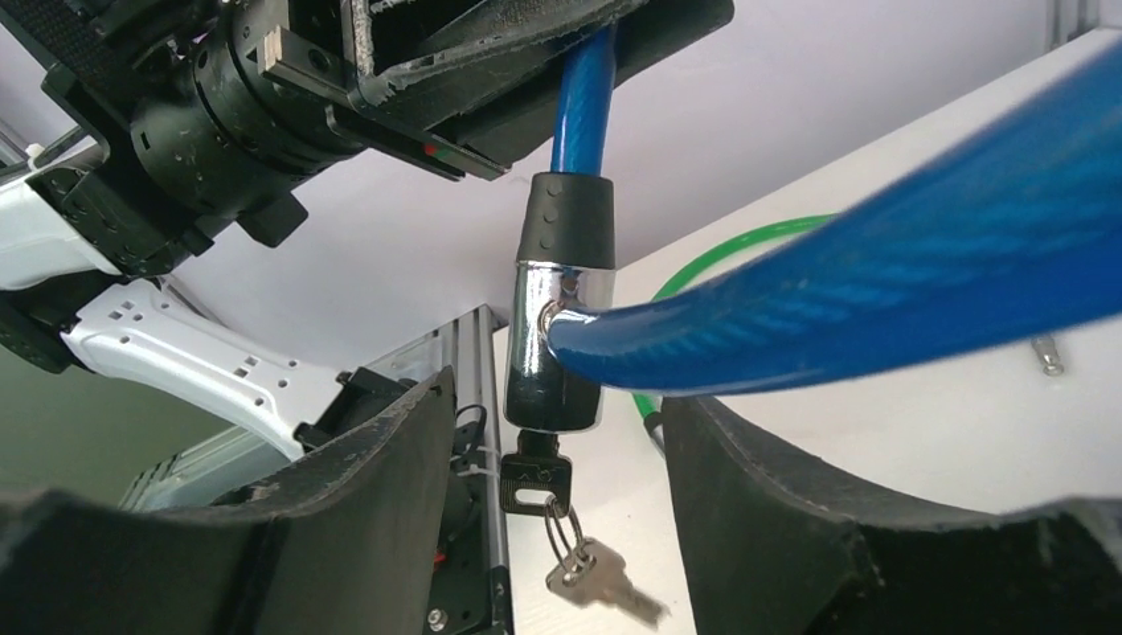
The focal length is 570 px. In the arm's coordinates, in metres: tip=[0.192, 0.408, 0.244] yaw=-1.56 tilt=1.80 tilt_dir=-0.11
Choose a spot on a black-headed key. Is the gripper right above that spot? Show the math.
Black-headed key: pixel (536, 479)
Where the gripper would land: below the image
Error right in the image ≈ -0.005 m
Error up in the image ≈ -0.030 m, ignoring height (the point only appears above the landing spot because of the viewpoint)
Image right, in the arm's axes = (cos(yaw), sin(yaw)) = (cos(-1.56), sin(-1.56)) = (0.011, -1.000)
Image up, in the arm's axes = (-sin(yaw), cos(yaw)) = (1.000, 0.011)
Move = error right · image right + error up · image up = -0.005 · (0.011, -1.000) + (-0.030) · (1.000, 0.011) = (-0.030, 0.005) m
Target = tip + move = (0.192, 0.408) + (-0.030, 0.005) = (0.162, 0.413) m
Length of the move = √((-0.030)² + 0.005²) = 0.030 m
Lined up (within 0.02 m)? 0.030 ≥ 0.02, so no
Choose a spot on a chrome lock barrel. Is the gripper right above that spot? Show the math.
Chrome lock barrel: pixel (535, 357)
Where the gripper would land: below the image
Error right in the image ≈ 0.006 m
Error up in the image ≈ -0.018 m, ignoring height (the point only appears above the landing spot because of the viewpoint)
Image right, in the arm's axes = (cos(yaw), sin(yaw)) = (cos(-1.56), sin(-1.56)) = (0.011, -1.000)
Image up, in the arm's axes = (-sin(yaw), cos(yaw)) = (1.000, 0.011)
Move = error right · image right + error up · image up = 0.006 · (0.011, -1.000) + (-0.018) · (1.000, 0.011) = (-0.018, -0.006) m
Target = tip + move = (0.192, 0.408) + (-0.018, -0.006) = (0.174, 0.402) m
Length of the move = √((-0.018)² + (-0.006)²) = 0.019 m
Lined up (within 0.02 m)? 0.019 < 0.02, so yes
